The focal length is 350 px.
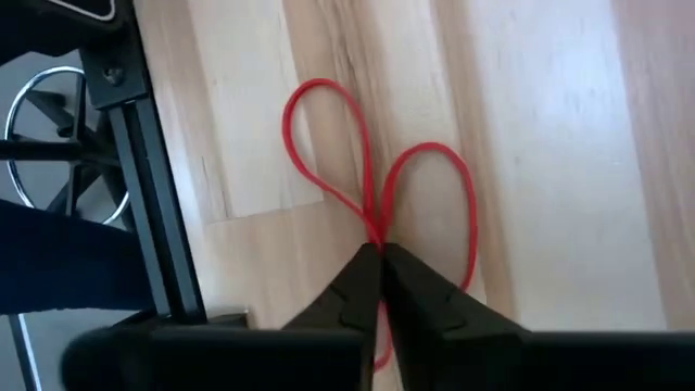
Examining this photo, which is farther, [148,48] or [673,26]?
[148,48]

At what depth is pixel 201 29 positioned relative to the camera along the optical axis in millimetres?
103

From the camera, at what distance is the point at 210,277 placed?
113mm

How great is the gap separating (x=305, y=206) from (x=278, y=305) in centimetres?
3.3

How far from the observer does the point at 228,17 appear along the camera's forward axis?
0.101 metres

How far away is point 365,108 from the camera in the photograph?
95 millimetres

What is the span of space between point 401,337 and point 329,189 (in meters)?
0.043

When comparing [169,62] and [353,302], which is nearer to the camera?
[353,302]

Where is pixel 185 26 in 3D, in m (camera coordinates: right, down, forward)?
(-0.049, -0.051, 0.104)

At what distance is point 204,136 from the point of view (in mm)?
107

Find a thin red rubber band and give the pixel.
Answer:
(368, 189)

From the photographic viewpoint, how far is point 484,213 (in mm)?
92

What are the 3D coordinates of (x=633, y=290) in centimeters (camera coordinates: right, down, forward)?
(7.0, 2.3, 8.6)

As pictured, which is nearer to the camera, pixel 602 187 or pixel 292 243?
pixel 602 187

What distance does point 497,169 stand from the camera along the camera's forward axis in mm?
89

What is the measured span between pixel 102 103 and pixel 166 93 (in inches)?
0.98

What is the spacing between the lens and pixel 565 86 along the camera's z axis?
0.084 metres
